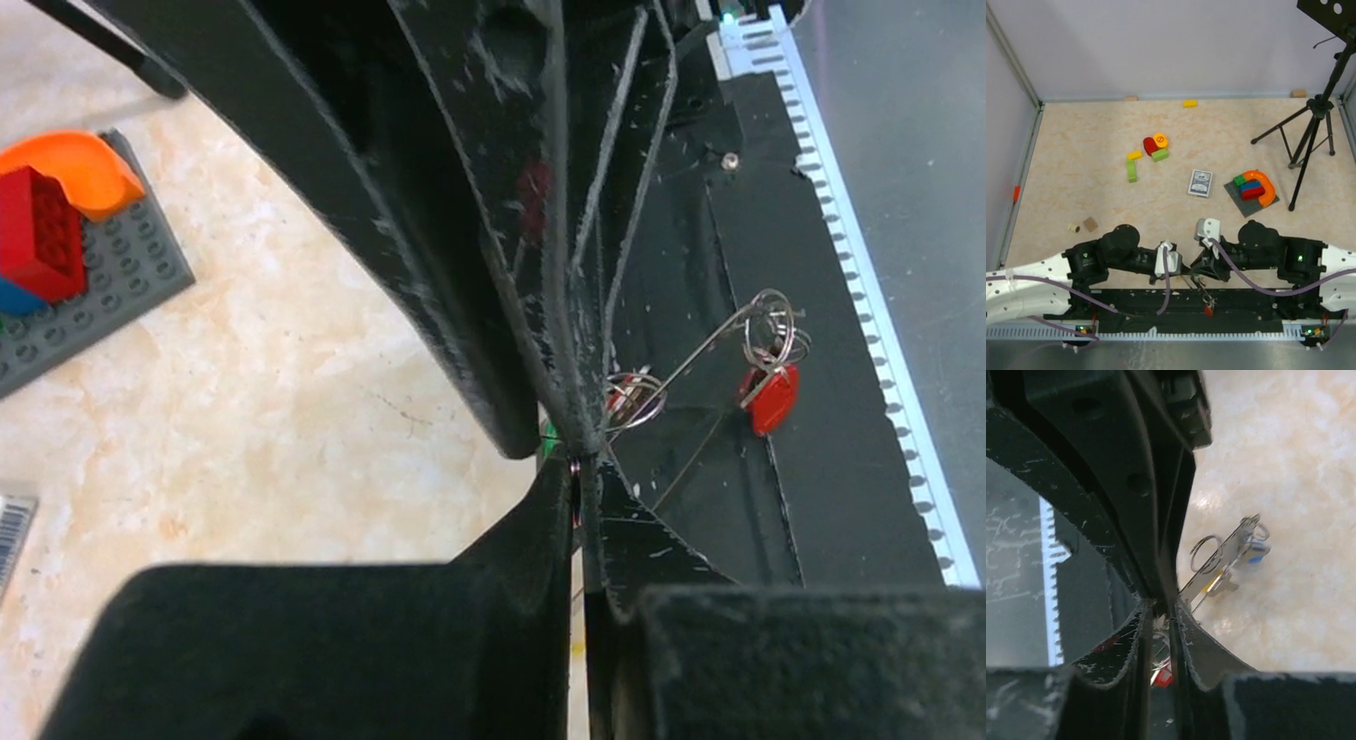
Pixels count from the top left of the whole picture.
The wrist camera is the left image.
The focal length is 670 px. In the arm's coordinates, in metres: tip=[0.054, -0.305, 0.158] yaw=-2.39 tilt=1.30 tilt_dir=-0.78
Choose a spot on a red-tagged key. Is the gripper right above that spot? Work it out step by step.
Red-tagged key: pixel (769, 398)
Spot straight below the gripper: (581, 456)
Gap right in the image ≈ 0.062 m
Gap up in the image ≈ 0.065 m
Image right, in the arm's axes = (cos(yaw), sin(yaw)) = (cos(-2.39), sin(-2.39)) = (-0.731, -0.683)
Image up, in the arm's axes = (-sin(yaw), cos(yaw)) = (0.683, -0.731)
Move = gap right × image right + gap up × image up = 0.062 × (-0.731, -0.683) + 0.065 × (0.683, -0.731) = (-0.001, -0.090) m
New position = tip + move = (0.054, -0.305) + (-0.001, -0.090) = (0.053, -0.395) m
Length of the move = √((-0.001)² + (-0.090)²) = 0.090 m
Lined up (within 0.02 m)? 0.090 ≥ 0.02, so no
